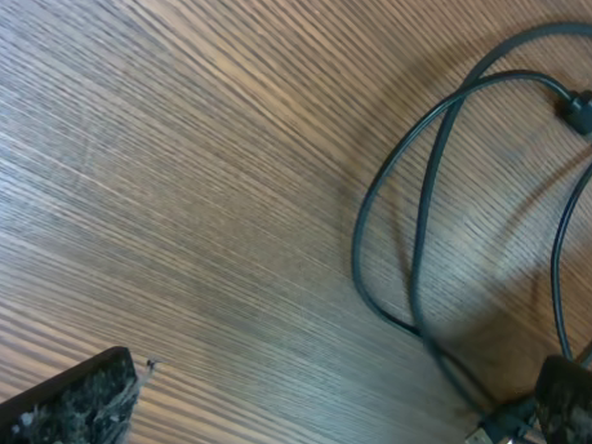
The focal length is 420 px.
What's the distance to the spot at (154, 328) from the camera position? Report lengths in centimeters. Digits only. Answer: 19.1
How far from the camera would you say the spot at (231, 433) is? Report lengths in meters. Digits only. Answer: 0.225
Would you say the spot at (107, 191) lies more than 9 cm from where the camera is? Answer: Yes
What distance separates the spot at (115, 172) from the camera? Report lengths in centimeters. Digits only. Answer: 16.1
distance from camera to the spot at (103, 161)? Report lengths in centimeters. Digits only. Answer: 15.9
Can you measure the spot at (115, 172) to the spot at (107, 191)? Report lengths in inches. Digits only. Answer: 0.3
